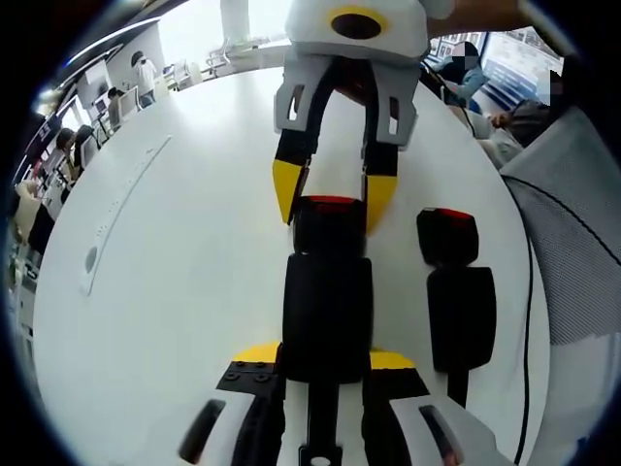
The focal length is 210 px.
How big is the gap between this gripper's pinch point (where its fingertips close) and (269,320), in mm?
43

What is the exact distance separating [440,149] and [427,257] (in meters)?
0.199

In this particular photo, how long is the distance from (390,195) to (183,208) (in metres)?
0.197

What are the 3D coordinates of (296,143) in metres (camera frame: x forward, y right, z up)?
(0.132, -0.016, 0.075)

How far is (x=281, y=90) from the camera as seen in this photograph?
0.114 metres

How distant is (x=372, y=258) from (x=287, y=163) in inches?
3.77

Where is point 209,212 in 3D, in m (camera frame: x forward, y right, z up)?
(0.175, -0.106, 0.036)

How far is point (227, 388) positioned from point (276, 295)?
82 mm

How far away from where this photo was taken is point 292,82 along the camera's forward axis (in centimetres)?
11.0

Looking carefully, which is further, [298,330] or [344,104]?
[344,104]

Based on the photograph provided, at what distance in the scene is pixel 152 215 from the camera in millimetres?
175

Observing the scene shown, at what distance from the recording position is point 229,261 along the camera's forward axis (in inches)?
6.01

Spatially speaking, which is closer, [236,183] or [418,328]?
[418,328]

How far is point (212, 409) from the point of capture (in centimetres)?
4.9

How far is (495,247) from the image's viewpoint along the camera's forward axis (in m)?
0.165

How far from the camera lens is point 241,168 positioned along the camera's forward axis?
0.666 feet

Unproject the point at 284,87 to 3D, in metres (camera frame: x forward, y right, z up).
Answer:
(0.113, -0.025, 0.116)

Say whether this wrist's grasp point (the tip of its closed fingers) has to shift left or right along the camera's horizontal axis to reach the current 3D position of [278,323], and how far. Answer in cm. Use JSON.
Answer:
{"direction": "left", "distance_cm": 3.2}

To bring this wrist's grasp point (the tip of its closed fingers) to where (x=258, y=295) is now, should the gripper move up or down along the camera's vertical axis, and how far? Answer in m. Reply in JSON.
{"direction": "up", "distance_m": 0.025}

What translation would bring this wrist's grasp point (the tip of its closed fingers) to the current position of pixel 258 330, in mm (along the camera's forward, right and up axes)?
(15, -46, 2)

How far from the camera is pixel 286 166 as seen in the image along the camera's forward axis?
0.138m

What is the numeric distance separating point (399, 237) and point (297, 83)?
14.8 centimetres

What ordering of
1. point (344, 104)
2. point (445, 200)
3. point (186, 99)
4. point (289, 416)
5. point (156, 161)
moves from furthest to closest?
point (186, 99)
point (344, 104)
point (156, 161)
point (445, 200)
point (289, 416)

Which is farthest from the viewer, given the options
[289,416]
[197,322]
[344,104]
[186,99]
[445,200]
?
[186,99]

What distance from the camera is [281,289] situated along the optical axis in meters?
0.144

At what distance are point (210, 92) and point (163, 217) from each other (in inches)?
16.84

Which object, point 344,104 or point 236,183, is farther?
point 344,104
